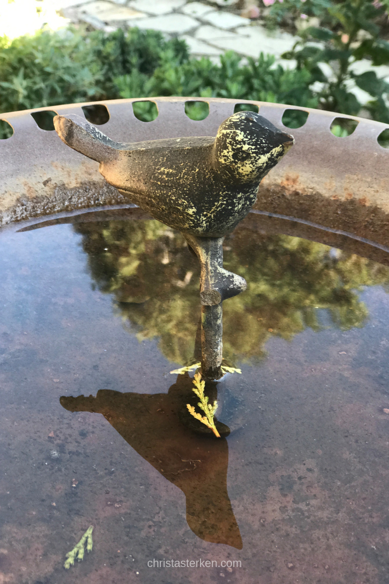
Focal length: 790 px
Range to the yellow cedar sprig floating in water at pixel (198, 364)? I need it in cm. 40.3
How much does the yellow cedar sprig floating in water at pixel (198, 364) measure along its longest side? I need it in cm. 3.5
